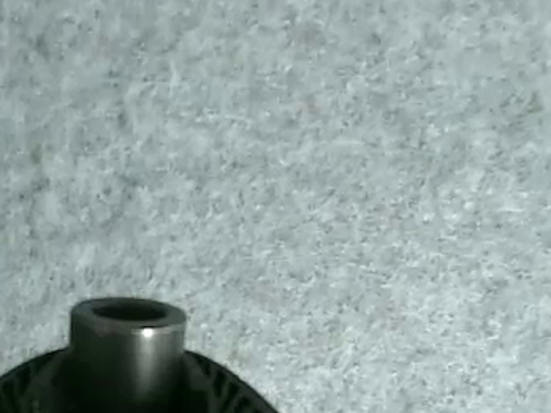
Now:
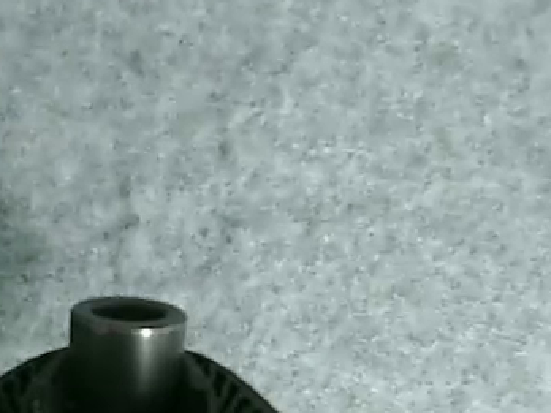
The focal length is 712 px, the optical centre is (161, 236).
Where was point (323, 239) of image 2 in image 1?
[212, 194]
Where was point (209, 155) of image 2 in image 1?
[109, 125]
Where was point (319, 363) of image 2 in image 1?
[213, 300]
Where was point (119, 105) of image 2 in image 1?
[28, 83]
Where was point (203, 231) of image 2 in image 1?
[106, 190]
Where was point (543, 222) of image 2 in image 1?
[401, 173]
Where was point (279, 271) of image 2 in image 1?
[174, 222]
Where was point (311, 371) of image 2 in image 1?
[206, 307]
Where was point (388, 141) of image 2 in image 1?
[265, 108]
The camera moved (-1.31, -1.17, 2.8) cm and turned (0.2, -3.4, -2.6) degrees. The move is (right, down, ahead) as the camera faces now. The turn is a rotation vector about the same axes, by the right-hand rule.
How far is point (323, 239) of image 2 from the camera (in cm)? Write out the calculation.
In image 1: (212, 194)
Lens distortion: small
Corrected for the turn = (212, 194) rotated by (-0.2, 3.4, 2.6) degrees = (256, 200)
Parallax in x = 256 - 323 = -67 px
Pixels from centre = 256 - 161 = 95 px
Depth = (focal length × move right - pixels from centre × move ahead) / parallax = (712 × (-1.31) - 95 × 2.8) / (-67) = (-932.72 - 266) / (-67) = -1198.72 / (-67) = 17.9 cm
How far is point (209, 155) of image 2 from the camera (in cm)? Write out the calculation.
In image 1: (109, 125)
Lens distortion: small
Corrected for the turn = (109, 125) rotated by (-0.2, 3.4, 2.6) degrees = (156, 127)
Parallax in x = 156 - 209 = -53 px
Pixels from centre = 156 - 161 = -5 px
Depth = (focal length × move right - pixels from centre × move ahead) / parallax = (712 × (-1.31) - (-5) × 2.8) / (-53) = (-932.72 - (-14)) / (-53) = -918.72 / (-53) = 17.3 cm
